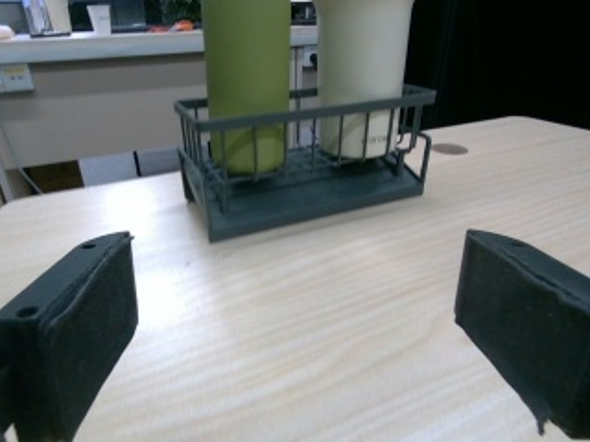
which is nearer, the point at (515,286) or the point at (135,387)
point at (515,286)

ok so the point at (225,201) and the point at (487,363), which one is further away from the camera in this shot
point at (225,201)

Figure out whether the point at (437,190) or the point at (59,76) is nearer the camera.
point at (437,190)

Calculate the distance from the point at (59,76) to the point at (225,201). Answer in meters.
1.301

what is distance of the point at (587,146) to the camera
Answer in meters.
0.592

How far are the point at (437,190) and the point at (135,387) from each other (meters)?
0.359

